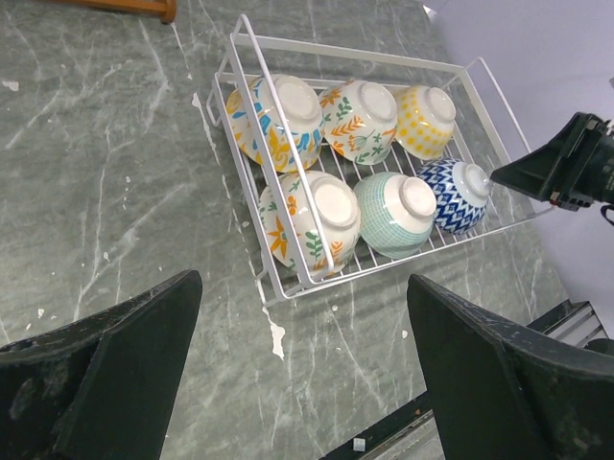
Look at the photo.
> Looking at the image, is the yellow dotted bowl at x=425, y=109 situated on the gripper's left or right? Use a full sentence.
Horizontally, the yellow dotted bowl at x=425, y=109 is offset from the gripper to the right.
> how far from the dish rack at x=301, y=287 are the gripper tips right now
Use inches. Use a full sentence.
The distance separating the dish rack at x=301, y=287 from the fingertips is 7.0 inches.
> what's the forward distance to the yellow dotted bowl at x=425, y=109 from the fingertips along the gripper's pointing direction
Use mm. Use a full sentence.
Along where the gripper points, the separation between its tips and the yellow dotted bowl at x=425, y=109 is 382 millimetres.
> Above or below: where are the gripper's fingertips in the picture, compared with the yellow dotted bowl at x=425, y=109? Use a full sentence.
In the picture, the gripper's fingertips are below the yellow dotted bowl at x=425, y=109.
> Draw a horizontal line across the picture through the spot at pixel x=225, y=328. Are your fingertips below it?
No.
